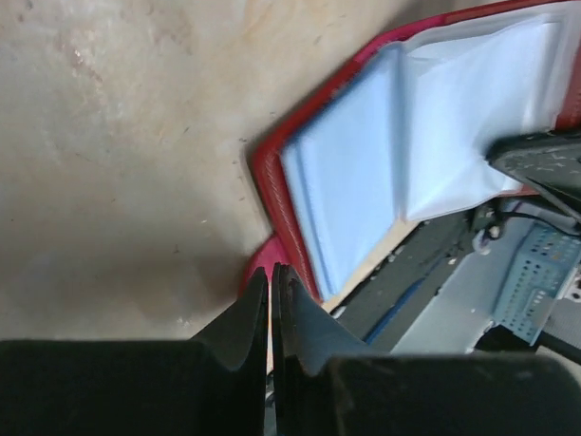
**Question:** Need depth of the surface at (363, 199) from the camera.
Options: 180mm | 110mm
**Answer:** 180mm

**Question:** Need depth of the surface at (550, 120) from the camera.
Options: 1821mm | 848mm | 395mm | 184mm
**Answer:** 184mm

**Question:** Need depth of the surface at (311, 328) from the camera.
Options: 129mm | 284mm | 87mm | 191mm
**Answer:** 87mm

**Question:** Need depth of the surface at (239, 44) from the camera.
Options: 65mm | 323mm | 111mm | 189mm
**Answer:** 111mm

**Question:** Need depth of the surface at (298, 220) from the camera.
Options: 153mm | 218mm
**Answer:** 153mm

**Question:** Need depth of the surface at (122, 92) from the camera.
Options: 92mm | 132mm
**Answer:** 92mm

